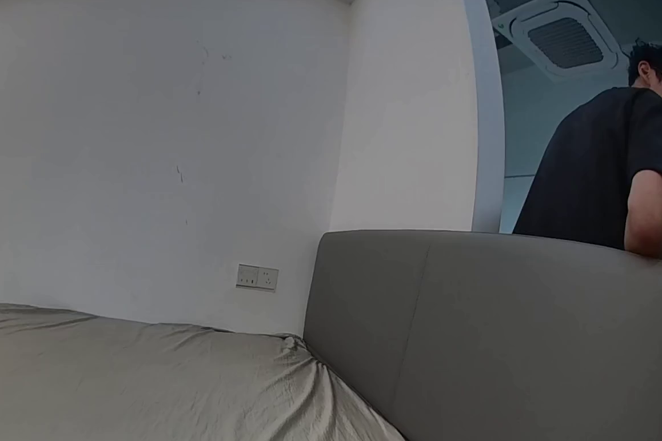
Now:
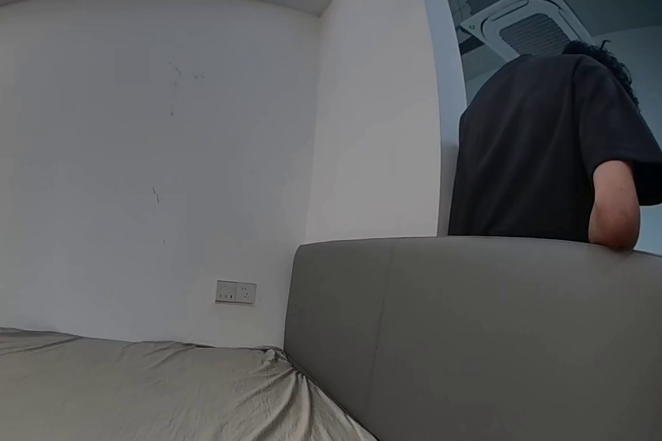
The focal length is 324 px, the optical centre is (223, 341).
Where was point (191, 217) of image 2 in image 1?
[215, 199]
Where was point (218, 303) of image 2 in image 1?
[238, 287]
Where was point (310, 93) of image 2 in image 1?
[339, 80]
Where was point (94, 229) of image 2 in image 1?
[114, 207]
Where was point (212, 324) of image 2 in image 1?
[232, 309]
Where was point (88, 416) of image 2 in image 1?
[107, 397]
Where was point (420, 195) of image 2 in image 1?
[455, 188]
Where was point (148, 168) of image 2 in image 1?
[173, 147]
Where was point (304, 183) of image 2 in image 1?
[331, 170]
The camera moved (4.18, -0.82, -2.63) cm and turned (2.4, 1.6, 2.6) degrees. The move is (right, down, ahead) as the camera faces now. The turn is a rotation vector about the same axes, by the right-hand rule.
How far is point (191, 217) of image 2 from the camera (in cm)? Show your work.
Match in image 1: (215, 199)
Lens distortion: too large to triangulate
Depth by eye: about 134.0 cm
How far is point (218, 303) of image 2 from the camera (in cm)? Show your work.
Match in image 1: (238, 287)
Lens distortion: small
Corrected for the turn = (238, 287) rotated by (-2.4, -1.6, -2.6) degrees = (227, 300)
Parallax in x = 227 - 218 = 9 px, too small to triangulate
Depth by eye: about 144.9 cm
